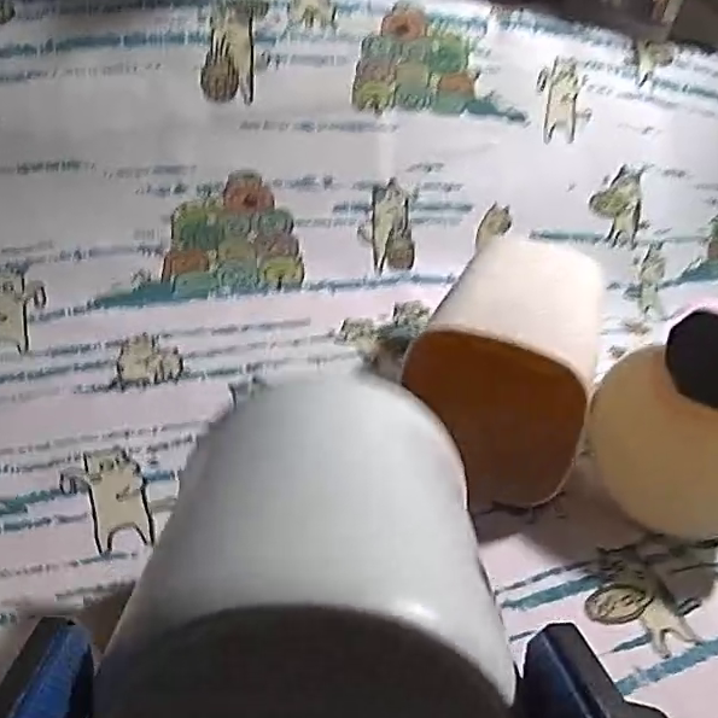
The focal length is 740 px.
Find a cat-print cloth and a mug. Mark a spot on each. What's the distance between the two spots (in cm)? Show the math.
Cat-print cloth: at (47, 221), depth ≈ 34.3 cm
Mug: at (302, 700), depth ≈ 9.7 cm
Offset across the image ≈ 19.1 cm
Depth offset = 34.3 − 9.7 = 24.6 cm
Distance = √(offset across the image² + depth offset²) = √(19.1² + 24.6²) = 31.1 cm
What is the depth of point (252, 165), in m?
0.364
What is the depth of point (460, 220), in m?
0.410
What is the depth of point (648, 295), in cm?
45.2
